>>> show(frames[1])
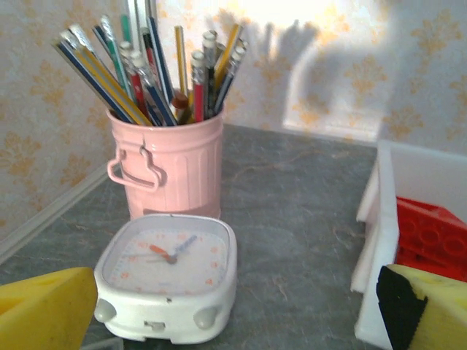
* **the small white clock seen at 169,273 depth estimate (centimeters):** 19.1
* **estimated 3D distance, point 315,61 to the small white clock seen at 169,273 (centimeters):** 38.3
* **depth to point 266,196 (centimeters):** 32.7
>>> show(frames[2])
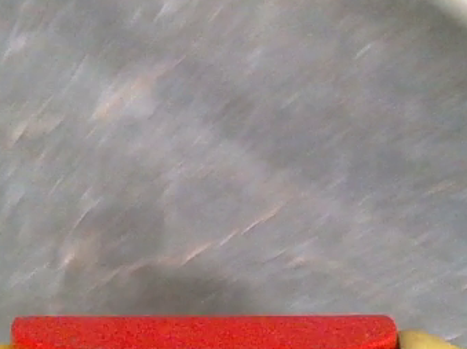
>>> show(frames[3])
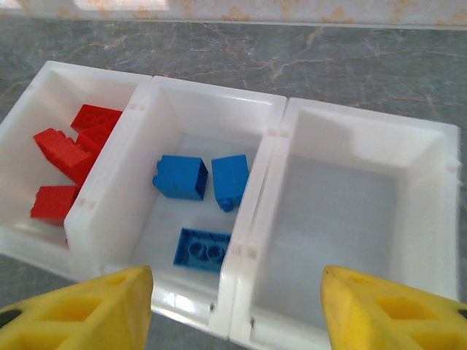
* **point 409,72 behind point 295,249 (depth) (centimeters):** 6.8
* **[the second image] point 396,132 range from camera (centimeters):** 16.4
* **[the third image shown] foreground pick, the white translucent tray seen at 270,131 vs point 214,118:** white translucent tray seen at 270,131
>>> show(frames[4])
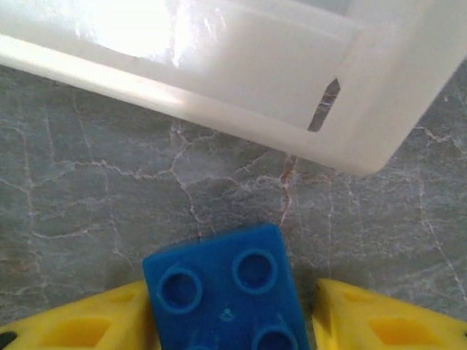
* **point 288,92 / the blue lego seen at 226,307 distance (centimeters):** 4.6
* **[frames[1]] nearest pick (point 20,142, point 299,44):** point 20,142
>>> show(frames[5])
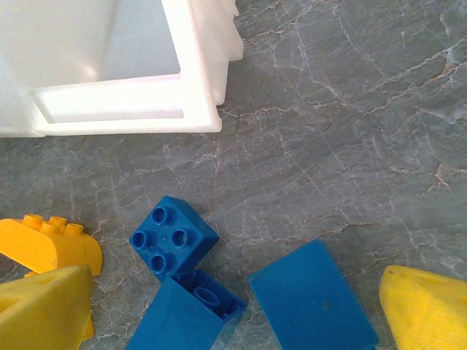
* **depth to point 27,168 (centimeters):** 21.4
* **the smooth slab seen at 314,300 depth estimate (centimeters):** 10.0
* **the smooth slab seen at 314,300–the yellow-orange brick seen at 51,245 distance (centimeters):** 13.3
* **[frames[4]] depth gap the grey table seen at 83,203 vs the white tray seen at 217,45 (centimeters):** 3.8
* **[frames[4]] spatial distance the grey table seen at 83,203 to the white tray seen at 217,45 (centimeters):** 6.2
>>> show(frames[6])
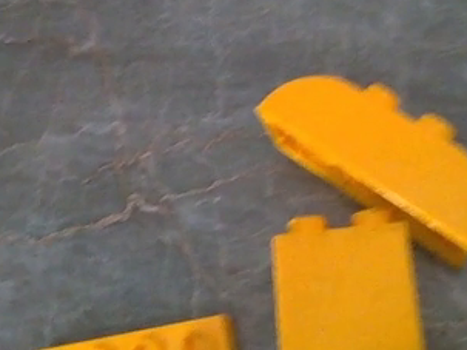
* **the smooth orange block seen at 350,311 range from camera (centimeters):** 14.1
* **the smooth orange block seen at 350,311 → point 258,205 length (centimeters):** 5.5
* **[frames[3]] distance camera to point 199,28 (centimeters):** 39.0
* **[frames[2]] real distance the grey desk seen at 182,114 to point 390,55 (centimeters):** 6.7
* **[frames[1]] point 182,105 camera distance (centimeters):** 20.6
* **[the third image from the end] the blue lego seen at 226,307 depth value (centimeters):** 7.4
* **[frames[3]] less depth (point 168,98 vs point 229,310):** point 229,310
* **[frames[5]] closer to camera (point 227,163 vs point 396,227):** point 396,227
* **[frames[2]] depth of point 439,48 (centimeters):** 17.1
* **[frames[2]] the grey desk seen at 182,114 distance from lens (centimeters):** 15.0
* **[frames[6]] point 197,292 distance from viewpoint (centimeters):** 18.5
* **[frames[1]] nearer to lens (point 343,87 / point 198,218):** point 198,218
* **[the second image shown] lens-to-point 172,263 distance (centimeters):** 14.5
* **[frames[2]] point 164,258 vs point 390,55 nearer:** point 164,258
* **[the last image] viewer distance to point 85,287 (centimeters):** 19.5
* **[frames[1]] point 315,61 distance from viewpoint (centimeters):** 43.6
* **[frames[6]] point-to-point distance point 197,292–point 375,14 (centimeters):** 10.4
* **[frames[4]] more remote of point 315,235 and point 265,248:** point 315,235
